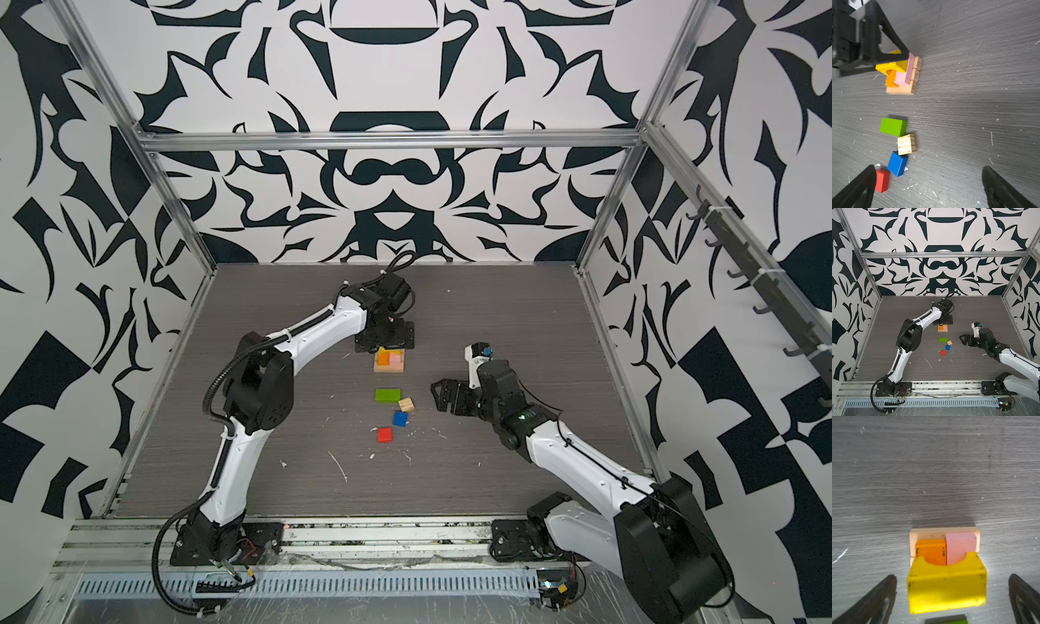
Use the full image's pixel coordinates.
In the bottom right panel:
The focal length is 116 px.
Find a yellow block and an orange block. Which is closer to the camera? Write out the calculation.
Yellow block: at (946, 589), depth ≈ 8.4 cm
Orange block: at (930, 549), depth ≈ 10.8 cm
Compare the depths: 8.4 < 10.8
Closer: yellow block
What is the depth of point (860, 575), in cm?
13.4
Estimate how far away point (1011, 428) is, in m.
0.126
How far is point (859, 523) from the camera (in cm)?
12.3
